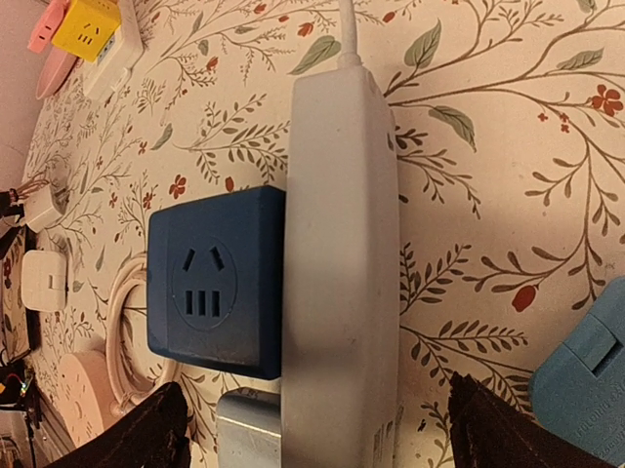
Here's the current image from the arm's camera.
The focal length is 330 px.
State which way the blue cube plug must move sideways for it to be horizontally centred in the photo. Right.
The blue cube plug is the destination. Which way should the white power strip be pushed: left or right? Left.
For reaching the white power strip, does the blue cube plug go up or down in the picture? Up.
